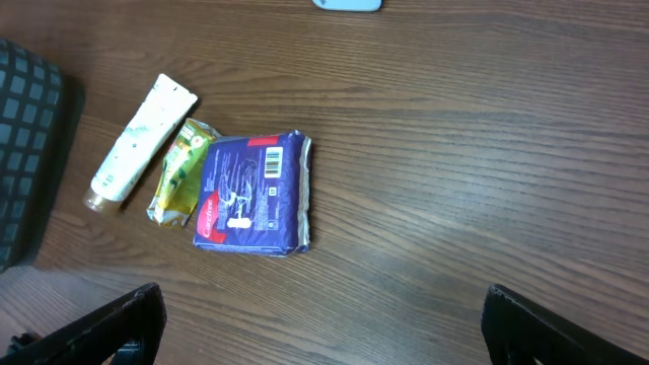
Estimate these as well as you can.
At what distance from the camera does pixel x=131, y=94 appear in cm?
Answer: 51.5 cm
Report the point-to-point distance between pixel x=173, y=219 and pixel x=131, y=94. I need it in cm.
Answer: 23.6 cm
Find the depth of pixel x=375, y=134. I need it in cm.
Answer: 36.7 cm
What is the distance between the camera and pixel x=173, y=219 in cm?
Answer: 41.9 cm
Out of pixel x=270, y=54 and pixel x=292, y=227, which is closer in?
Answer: pixel x=292, y=227
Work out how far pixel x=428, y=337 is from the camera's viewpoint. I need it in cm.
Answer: 32.1 cm
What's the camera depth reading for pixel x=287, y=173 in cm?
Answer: 33.5 cm
